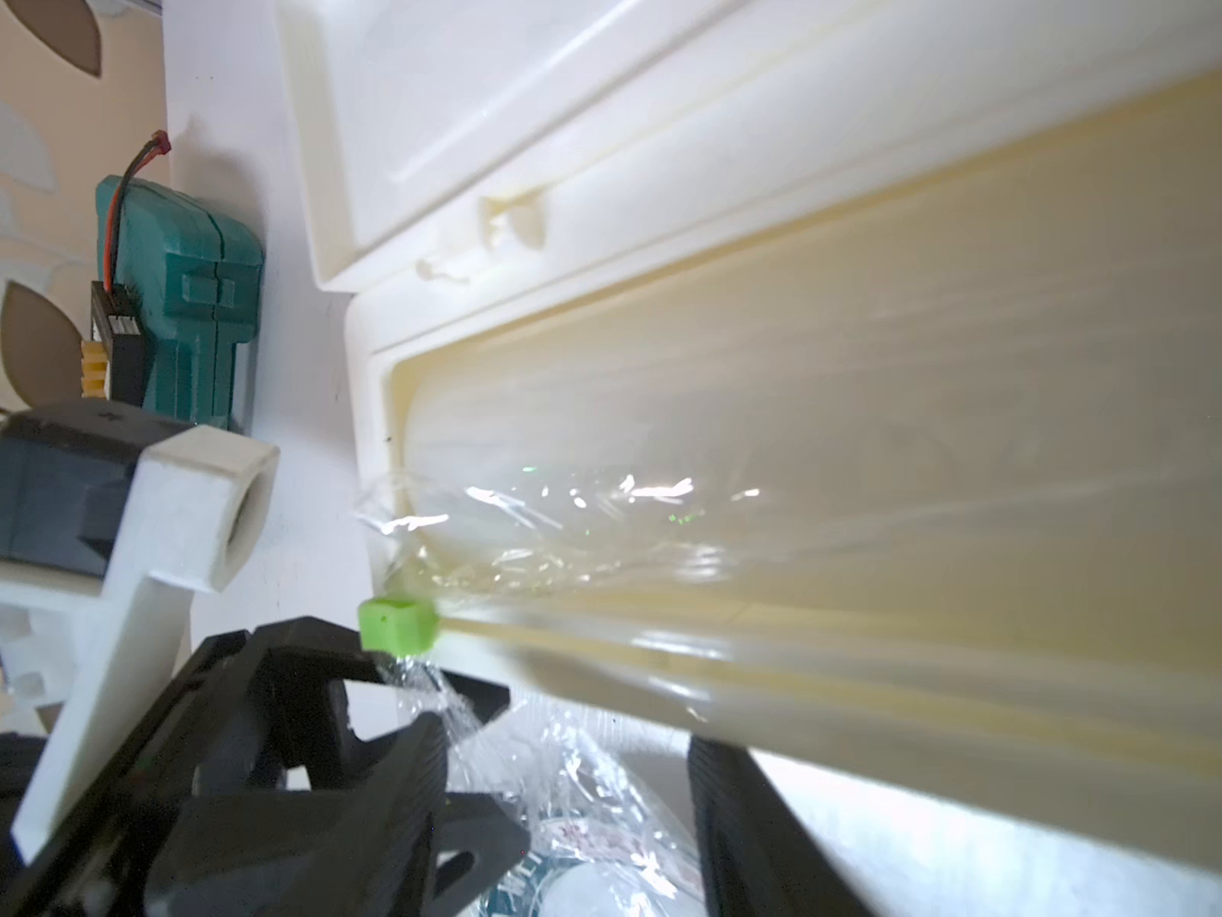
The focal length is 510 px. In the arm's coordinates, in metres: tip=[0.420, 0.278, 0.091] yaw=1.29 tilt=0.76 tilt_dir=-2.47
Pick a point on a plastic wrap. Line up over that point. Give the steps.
Plastic wrap: pixel (608, 861)
Going straight down, the gripper lands at: (719, 619)
Gap right in the picture ≈ -0.039 m
Gap up in the picture ≈ -0.091 m
Picture right, in the arm's axes = (cos(yaw), sin(yaw)) = (cos(1.29), sin(1.29)) = (0.277, 0.961)
Picture up, in the arm's axes = (-sin(yaw), cos(yaw)) = (-0.961, 0.277)
Move = gap right × picture right + gap up × picture up = -0.039 × (0.277, 0.961) + (-0.091) × (-0.961, 0.277) = (0.077, -0.063) m
New position = tip + move = (0.420, 0.278) + (0.077, -0.063) = (0.497, 0.215) m
Distance to move = √(0.077² + (-0.063)²) = 0.099 m
Lined up already (within 0.02 m)? 0.099 ≥ 0.02, so no
